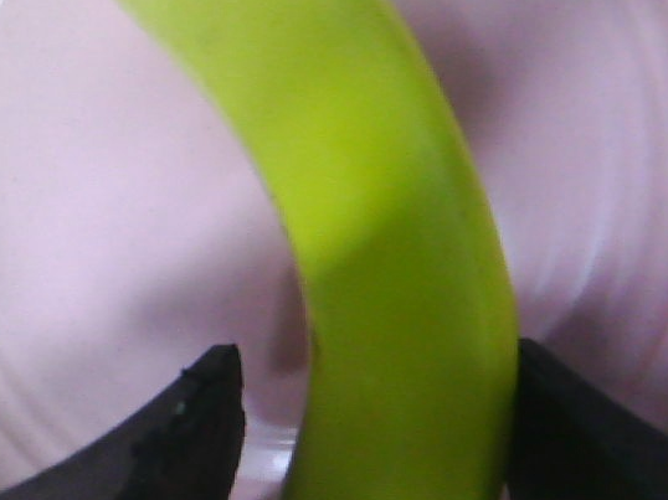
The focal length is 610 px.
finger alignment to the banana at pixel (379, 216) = Right 0.2 cm, up 4.3 cm.
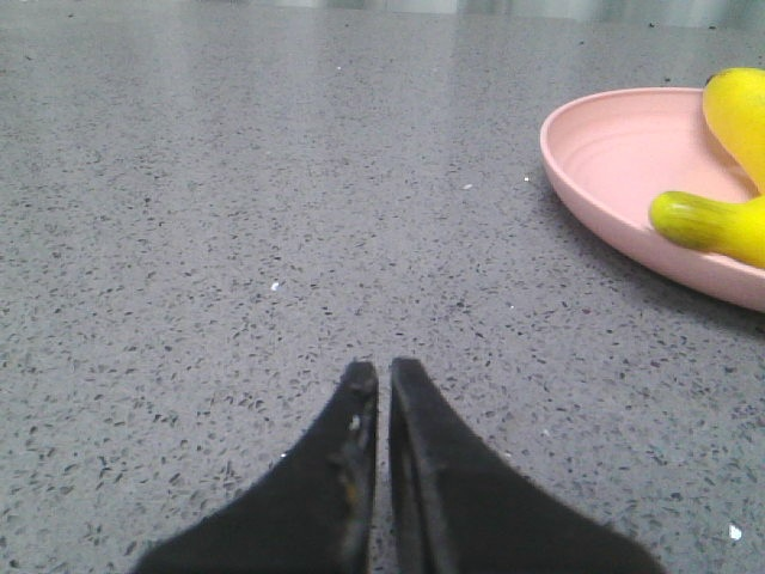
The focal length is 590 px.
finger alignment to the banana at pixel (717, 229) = Right 11.1 cm, up 1.4 cm.
